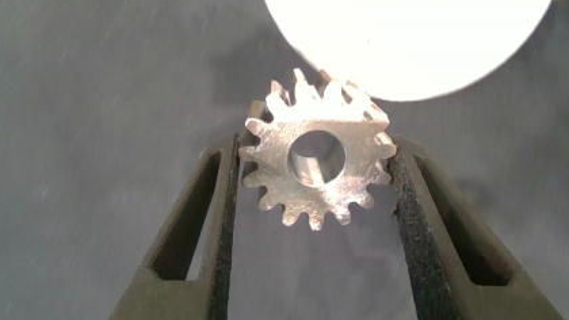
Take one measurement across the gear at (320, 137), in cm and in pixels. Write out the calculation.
Real size ≈ 3.6 cm
Endpoints: (304, 212), (333, 81)
Apparent size = √((333 - 304)² + (212 - 81)²) = 134 px
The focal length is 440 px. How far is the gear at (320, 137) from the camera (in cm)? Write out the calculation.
Depth = focal length · real size / apparent size = 440 · 3.6 / 134 = 11.8 cm
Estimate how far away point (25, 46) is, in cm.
19.4
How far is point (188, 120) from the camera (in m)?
0.21
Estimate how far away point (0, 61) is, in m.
0.20
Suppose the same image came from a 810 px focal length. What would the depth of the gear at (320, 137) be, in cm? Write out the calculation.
Depth = focal length · real size / apparent size = 810 · 3.6 / 134 = 21.8 cm
